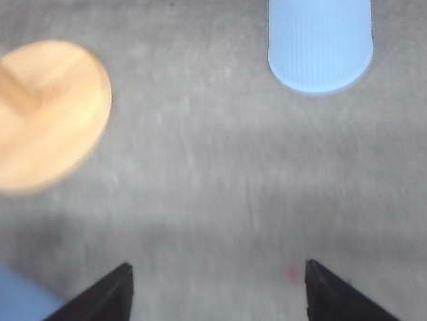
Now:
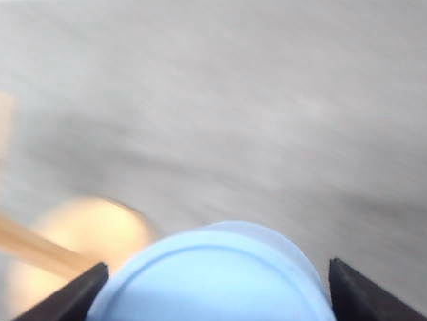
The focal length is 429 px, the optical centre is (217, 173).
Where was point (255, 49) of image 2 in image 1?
out of view
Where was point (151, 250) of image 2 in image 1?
moved
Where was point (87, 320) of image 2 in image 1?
on the gripper
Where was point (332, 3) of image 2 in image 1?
out of view
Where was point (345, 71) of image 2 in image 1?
out of view
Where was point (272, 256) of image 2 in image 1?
moved
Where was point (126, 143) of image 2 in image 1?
out of view
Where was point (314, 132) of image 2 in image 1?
out of view
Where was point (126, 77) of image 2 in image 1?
out of view
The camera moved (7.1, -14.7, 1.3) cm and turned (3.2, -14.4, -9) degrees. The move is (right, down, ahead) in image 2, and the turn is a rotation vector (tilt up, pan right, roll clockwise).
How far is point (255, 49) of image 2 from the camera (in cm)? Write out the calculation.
Same point in image 1: out of view, so can't triangulate
Depth by eye ≈ 48.4 cm
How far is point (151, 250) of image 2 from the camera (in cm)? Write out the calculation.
Same point in image 1: it moved, so can't triangulate
Depth by eye ≈ 9.1 cm
